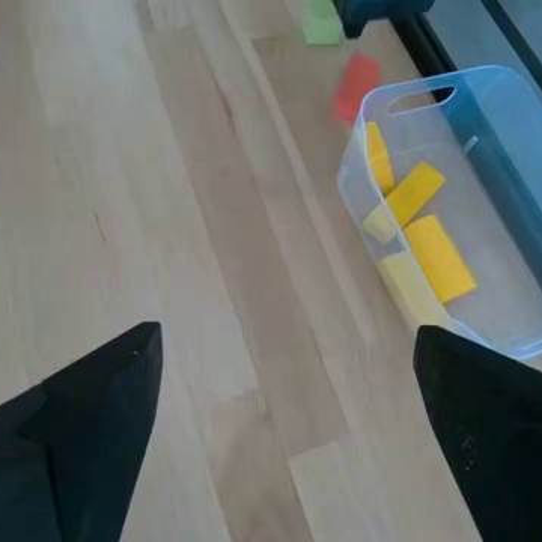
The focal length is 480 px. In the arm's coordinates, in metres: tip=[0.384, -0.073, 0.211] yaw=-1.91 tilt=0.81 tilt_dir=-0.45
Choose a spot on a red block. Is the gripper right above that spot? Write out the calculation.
Red block: at (360, 76)
Where the gripper would land: (220, 446)
Gap right in the image ≈ 0.118 m
Gap up in the image ≈ 0.312 m
Image right, in the arm's axes = (cos(yaw), sin(yaw)) = (cos(-1.91), sin(-1.91)) = (-0.333, -0.943)
Image up, in the arm's axes = (-sin(yaw), cos(yaw)) = (0.943, -0.333)
Move = gap right × image right + gap up × image up = 0.118 × (-0.333, -0.943) + 0.312 × (0.943, -0.333) = (0.255, -0.215) m
New position = tip + move = (0.384, -0.073) + (0.255, -0.215) = (0.639, -0.288) m
Distance to move = √(0.255² + (-0.215)²) = 0.334 m
Lined up (within 0.02 m)? 0.334 ≥ 0.02, so no
